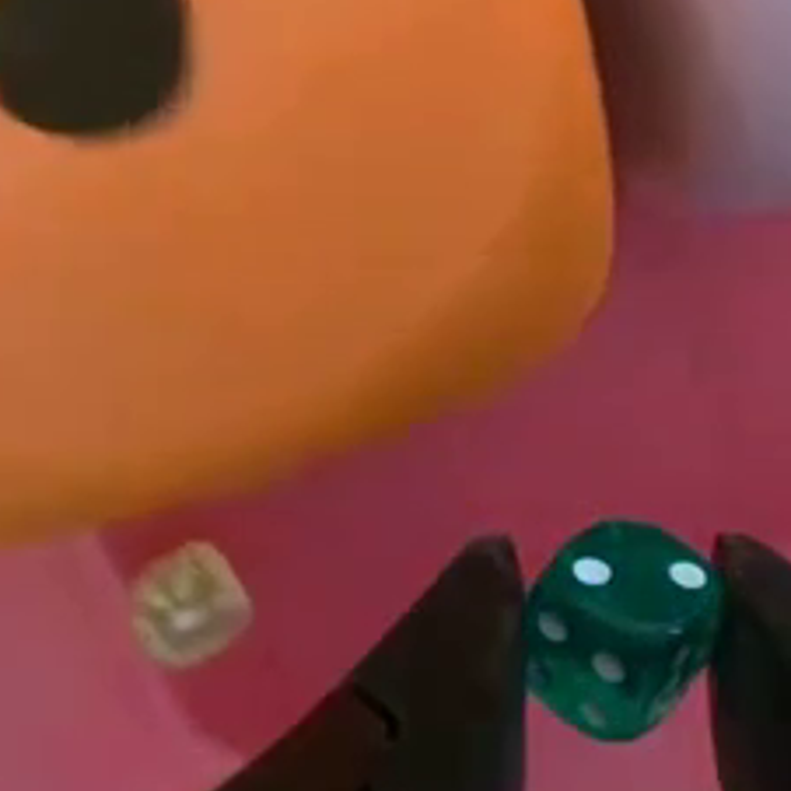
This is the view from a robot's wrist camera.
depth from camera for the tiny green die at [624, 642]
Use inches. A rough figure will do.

Roughly 4in.

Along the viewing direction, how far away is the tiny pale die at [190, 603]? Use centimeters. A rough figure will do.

Roughly 16cm.

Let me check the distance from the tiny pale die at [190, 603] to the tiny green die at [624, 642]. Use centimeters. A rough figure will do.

Roughly 9cm.

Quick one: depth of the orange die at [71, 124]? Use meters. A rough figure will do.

Roughly 0.08m.

